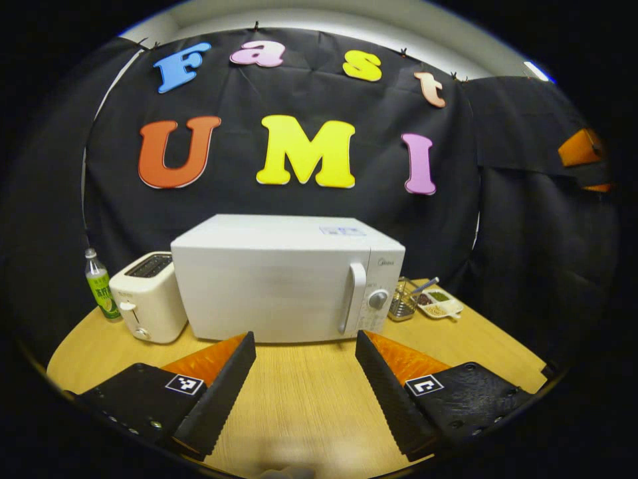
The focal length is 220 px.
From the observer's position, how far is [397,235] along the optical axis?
0.800 metres

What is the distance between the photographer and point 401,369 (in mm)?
81

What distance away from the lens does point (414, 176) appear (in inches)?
29.54

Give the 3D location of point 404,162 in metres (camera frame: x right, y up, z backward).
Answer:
(0.334, 0.340, -0.732)

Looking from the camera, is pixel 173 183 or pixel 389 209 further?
pixel 389 209

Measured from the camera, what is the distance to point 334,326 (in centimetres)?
38.2

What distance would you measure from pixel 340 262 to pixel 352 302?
0.269ft

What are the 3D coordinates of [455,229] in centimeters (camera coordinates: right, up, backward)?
(65.6, 5.9, -86.8)

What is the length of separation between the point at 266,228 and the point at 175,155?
0.474 m

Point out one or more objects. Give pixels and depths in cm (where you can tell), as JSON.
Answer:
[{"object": "white toaster", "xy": [149, 296], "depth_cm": 26.3}, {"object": "small bottle", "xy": [101, 285]}, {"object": "white microwave oven", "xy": [280, 279], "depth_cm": 32.9}, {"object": "wire basket", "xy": [402, 301]}, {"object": "vertical handle", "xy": [355, 297], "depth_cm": 33.7}, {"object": "wooden worktop", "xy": [300, 399], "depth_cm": 24.4}]

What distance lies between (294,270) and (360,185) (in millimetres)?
527

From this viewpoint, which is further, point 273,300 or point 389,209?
point 389,209

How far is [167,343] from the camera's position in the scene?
0.302 m

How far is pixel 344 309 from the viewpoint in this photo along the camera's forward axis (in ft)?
1.215

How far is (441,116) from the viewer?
0.709 metres

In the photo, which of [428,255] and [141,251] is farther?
[428,255]

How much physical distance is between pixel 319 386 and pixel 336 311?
161 mm

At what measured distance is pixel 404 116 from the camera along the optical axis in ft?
2.276
